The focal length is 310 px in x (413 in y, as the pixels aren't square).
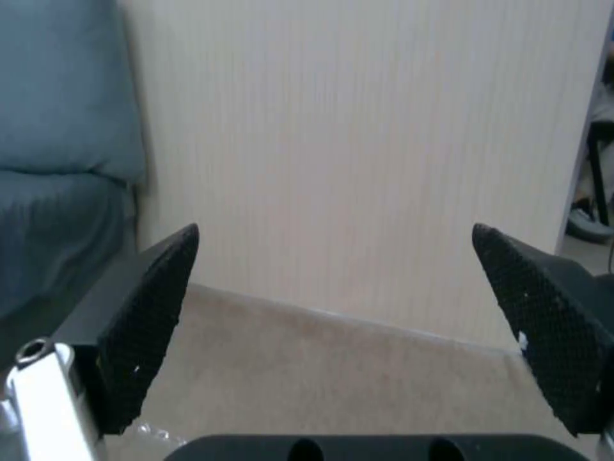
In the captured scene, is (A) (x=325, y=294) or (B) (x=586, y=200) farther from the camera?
(B) (x=586, y=200)

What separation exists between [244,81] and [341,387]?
0.61 m

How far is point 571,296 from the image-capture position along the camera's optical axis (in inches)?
3.12

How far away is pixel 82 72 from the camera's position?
2.736 feet

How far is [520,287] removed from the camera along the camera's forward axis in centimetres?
9.6

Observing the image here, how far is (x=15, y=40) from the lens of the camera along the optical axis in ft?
2.72

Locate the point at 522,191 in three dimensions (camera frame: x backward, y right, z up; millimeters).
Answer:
(-673, 461, 70)

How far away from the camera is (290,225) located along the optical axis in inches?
34.78

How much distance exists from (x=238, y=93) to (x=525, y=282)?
823mm

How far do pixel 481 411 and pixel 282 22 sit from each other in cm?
78.0

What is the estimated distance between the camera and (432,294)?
805mm

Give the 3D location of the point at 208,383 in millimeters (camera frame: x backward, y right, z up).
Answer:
(-708, -226, -253)

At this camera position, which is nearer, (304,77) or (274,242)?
(304,77)

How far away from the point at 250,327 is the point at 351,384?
1.042 ft

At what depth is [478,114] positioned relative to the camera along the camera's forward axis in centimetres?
65.9

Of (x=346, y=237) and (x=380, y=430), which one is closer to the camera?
(x=380, y=430)

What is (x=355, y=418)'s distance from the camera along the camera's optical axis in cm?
64.1

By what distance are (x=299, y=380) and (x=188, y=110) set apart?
628 mm

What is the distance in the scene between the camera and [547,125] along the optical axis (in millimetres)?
625

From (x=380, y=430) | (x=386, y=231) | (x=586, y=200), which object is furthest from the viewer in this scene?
(x=586, y=200)

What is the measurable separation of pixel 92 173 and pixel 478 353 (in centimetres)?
111.9

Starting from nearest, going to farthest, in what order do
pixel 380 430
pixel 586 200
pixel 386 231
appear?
pixel 380 430 → pixel 386 231 → pixel 586 200

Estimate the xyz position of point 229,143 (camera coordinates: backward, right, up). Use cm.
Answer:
(-87.4, -21.8, 18.9)
